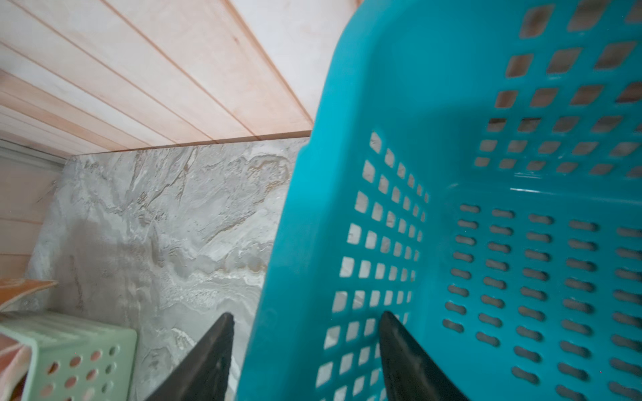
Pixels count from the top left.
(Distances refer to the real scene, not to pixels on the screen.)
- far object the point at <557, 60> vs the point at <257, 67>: The point at <257, 67>.
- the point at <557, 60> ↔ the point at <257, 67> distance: 5.8 in.
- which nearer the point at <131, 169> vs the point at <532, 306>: The point at <532, 306>.
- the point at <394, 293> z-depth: 4.1 in.
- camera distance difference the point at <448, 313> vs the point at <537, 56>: 1.9 in.
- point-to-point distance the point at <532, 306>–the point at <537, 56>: 4.1 in.
